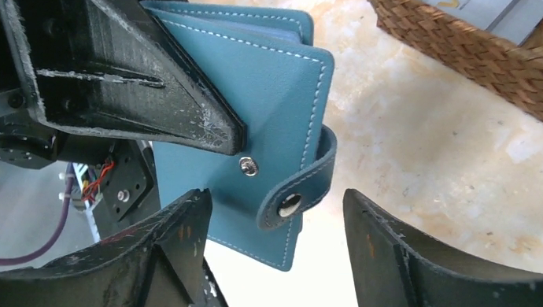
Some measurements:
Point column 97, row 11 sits 12 centimeters from the camera.
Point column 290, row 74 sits 11 centimeters from the camera.
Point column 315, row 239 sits 26 centimeters from the camera.
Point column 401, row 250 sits 8 centimeters from the camera.
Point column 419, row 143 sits 23 centimeters from the camera.
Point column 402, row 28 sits 21 centimeters from the camera.
